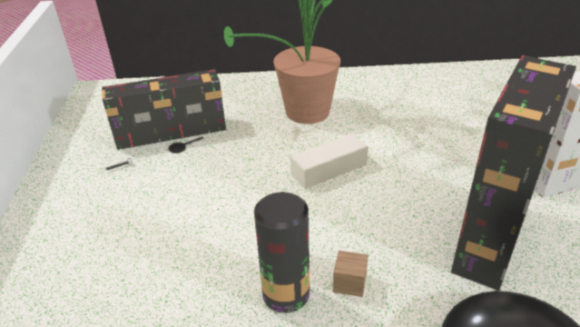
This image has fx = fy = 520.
Input: What is the Euclidean distance between the box at (509, 168) and the block at (329, 161)? I need it in m. Use a full sentence.
Output: Measured point to point, the box at (509, 168) and the block at (329, 161) are 0.282 m apart.
Input: What is the Euclidean distance between the key at (181, 145) and the spot at (340, 139)? I need it in m. Use a full sentence.
Output: Measured point to point, the key at (181, 145) and the spot at (340, 139) are 0.249 m apart.
Input: What is the Euclidean distance between the spot at (552, 309) and the spot at (531, 306)? I need it in m. Use a full sentence.
Output: Measured point to point, the spot at (552, 309) and the spot at (531, 306) are 0.020 m apart.
Input: What is the Euclidean distance between the spot at (567, 119) and the spot at (198, 77)? I need it in m. Use a full sentence.
Output: Measured point to point, the spot at (567, 119) and the spot at (198, 77) are 0.518 m apart.
